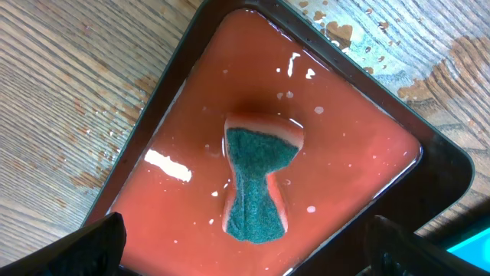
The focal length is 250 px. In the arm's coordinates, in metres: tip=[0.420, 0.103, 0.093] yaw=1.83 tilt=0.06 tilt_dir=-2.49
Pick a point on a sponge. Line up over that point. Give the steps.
Sponge: at (264, 137)
Spot straight below the gripper: (247, 150)
Error right in the image ≈ 0.010 m
Error up in the image ≈ 0.009 m
Image right, in the arm's axes = (cos(yaw), sin(yaw)) = (cos(1.83), sin(1.83)) = (-0.256, 0.967)
Image up, in the arm's axes = (-sin(yaw), cos(yaw)) = (-0.967, -0.256)
Move = error right × image right + error up × image up = 0.010 × (-0.256, 0.967) + 0.009 × (-0.967, -0.256) = (-0.011, 0.007) m
New position = tip + move = (0.420, 0.103) + (-0.011, 0.007) = (0.409, 0.110) m
Distance to move = √((-0.011)² + 0.007²) = 0.013 m
Already lined up (within 0.02 m)? 0.013 < 0.02, so yes
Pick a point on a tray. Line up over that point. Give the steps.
Tray: at (427, 190)
Spot straight below the gripper: (247, 150)
Error right in the image ≈ 0.124 m
Error up in the image ≈ -0.030 m
Image right, in the arm's axes = (cos(yaw), sin(yaw)) = (cos(1.83), sin(1.83)) = (-0.256, 0.967)
Image up, in the arm's axes = (-sin(yaw), cos(yaw)) = (-0.967, -0.256)
Move = error right × image right + error up × image up = 0.124 × (-0.256, 0.967) + (-0.030) × (-0.967, -0.256) = (-0.003, 0.128) m
New position = tip + move = (0.420, 0.103) + (-0.003, 0.128) = (0.417, 0.231) m
Distance to move = √((-0.003)² + 0.128²) = 0.128 m
Already lined up (within 0.02 m)? 0.128 ≥ 0.02, so no
